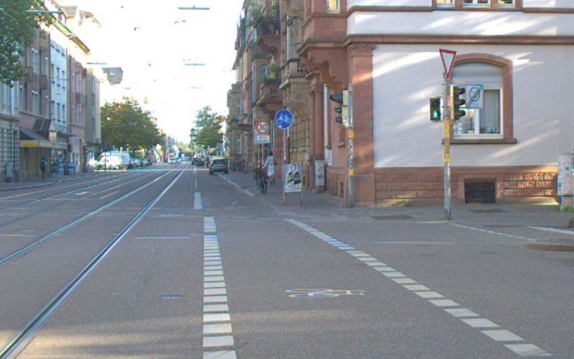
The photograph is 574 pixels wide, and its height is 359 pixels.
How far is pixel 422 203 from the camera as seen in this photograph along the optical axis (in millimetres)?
32941

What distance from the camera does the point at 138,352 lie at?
8.83 meters

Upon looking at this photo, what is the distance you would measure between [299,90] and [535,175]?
16714mm

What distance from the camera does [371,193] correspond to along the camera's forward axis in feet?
108

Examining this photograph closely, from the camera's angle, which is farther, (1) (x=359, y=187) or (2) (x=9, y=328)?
(1) (x=359, y=187)

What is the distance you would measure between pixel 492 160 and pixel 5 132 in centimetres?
5080

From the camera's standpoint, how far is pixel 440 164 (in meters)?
33.1

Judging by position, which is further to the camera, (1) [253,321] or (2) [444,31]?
(2) [444,31]

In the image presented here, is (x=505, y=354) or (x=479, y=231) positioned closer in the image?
(x=505, y=354)

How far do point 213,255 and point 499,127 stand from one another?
722 inches

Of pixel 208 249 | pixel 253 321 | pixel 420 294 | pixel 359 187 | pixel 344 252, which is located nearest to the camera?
pixel 253 321

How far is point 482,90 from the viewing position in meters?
33.8

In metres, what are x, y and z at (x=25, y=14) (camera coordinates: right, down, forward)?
(-13.67, -8.21, 59.06)

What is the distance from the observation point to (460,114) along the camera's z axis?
2750 centimetres

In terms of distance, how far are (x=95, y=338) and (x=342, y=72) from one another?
83.5 ft

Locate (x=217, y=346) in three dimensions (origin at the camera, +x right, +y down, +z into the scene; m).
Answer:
(-0.56, 1.27, 8.97)

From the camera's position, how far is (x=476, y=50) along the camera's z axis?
33.1 meters

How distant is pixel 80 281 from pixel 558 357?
26.5 ft

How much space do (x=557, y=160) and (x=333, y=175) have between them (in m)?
7.98

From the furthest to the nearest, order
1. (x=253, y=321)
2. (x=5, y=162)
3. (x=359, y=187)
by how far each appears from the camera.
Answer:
(x=5, y=162)
(x=359, y=187)
(x=253, y=321)

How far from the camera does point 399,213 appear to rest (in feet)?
97.8

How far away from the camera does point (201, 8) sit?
191ft

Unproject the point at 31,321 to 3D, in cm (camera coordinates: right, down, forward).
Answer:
(-245, 130, 1097)
